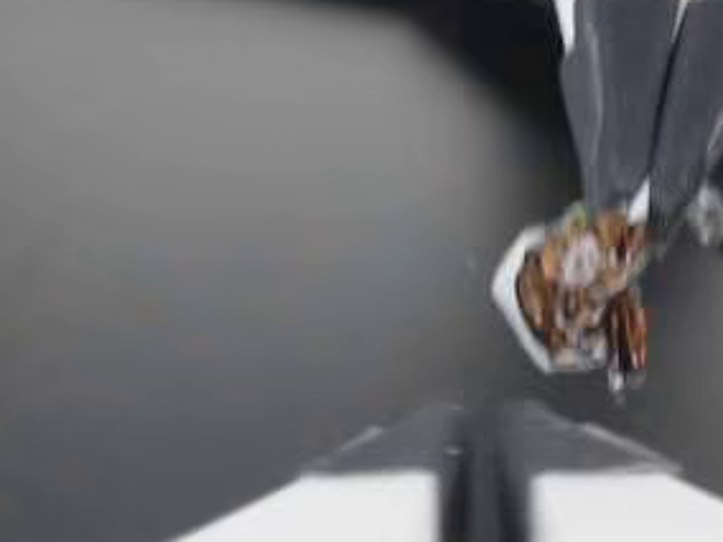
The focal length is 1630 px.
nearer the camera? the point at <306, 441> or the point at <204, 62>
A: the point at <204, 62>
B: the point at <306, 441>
B
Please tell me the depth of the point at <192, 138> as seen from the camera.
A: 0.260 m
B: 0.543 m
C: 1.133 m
B
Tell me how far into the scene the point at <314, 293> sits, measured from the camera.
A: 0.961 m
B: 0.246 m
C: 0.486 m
C
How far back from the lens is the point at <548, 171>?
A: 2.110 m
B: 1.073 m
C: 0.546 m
C
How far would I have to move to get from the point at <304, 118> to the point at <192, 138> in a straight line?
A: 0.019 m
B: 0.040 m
B
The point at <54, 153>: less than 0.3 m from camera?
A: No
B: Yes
A
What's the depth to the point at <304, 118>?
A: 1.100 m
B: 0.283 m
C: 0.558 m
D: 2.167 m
C
